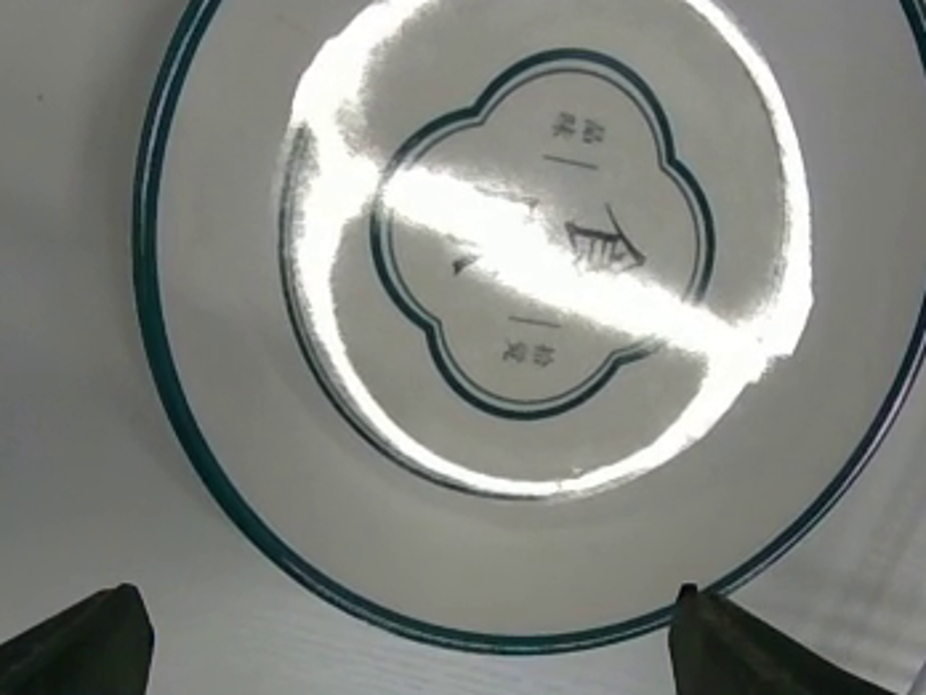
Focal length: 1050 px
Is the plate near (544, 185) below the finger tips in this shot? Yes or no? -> No.
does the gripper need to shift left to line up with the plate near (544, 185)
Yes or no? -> No
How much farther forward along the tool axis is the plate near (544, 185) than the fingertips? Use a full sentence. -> The axial distance from the jaws to the plate near (544, 185) is 10.9cm.
